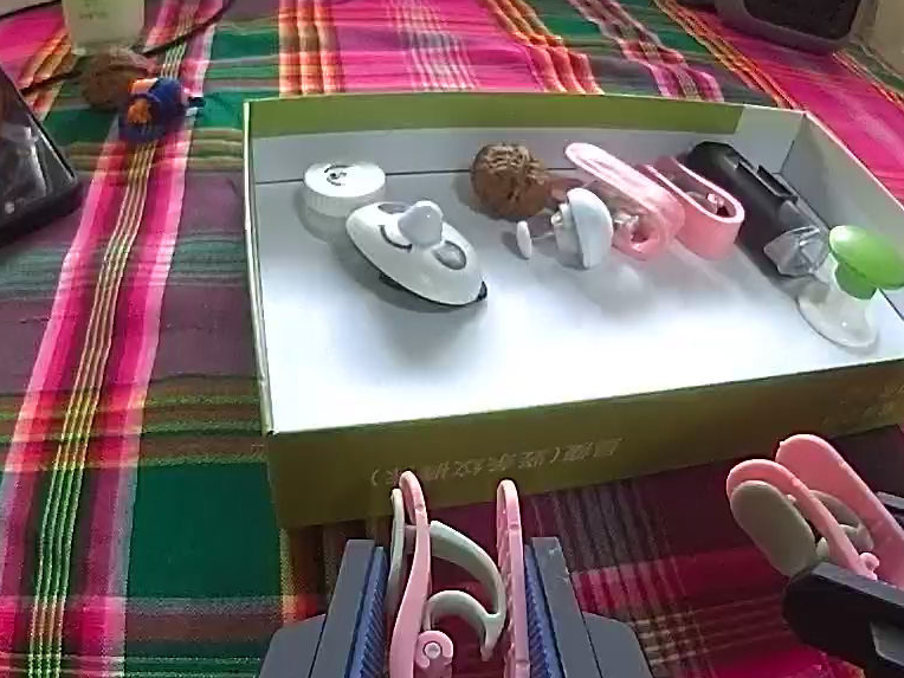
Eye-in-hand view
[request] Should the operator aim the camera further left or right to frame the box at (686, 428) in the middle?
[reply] right
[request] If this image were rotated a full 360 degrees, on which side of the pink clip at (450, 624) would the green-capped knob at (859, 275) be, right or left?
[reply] right
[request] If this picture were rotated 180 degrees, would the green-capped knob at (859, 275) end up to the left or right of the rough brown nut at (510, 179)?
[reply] left
